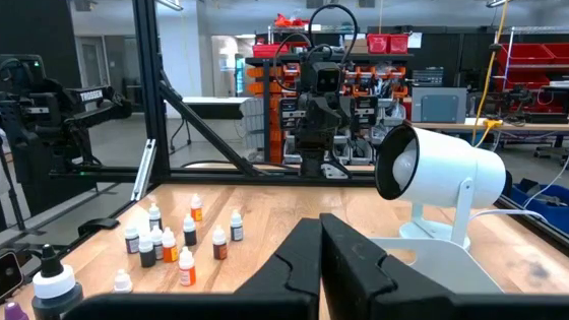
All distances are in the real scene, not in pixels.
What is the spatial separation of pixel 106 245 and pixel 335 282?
0.52 meters

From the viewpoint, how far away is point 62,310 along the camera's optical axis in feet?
0.87

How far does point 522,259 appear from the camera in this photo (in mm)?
461

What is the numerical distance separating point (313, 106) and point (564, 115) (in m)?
2.67

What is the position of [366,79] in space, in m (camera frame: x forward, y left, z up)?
(2.271, -0.563, 0.551)

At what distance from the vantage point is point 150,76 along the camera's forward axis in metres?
0.73

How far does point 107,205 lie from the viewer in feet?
9.49

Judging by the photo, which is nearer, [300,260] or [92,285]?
[300,260]

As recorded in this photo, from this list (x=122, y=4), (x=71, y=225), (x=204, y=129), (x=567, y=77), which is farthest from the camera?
(x=122, y=4)

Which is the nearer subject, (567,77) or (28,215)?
(28,215)

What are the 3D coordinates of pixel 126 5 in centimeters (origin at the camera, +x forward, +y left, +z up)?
(468.1, 222.6, 217.5)

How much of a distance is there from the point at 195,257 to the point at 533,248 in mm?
509

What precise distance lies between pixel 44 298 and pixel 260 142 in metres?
2.64

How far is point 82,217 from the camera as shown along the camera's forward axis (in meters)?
2.65

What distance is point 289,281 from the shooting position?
0.201ft

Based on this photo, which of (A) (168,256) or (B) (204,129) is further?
(B) (204,129)

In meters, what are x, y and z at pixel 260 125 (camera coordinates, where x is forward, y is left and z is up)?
(2.859, 0.205, 0.297)

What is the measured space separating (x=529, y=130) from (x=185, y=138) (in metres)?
4.16

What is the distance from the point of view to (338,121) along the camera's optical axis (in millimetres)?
540

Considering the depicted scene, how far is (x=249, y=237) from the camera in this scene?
534 millimetres

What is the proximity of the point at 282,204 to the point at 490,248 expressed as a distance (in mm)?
363

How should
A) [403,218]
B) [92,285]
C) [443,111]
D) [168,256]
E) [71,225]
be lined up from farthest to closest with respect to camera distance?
[71,225] > [443,111] > [403,218] > [168,256] > [92,285]

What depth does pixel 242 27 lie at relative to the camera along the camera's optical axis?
480.3cm
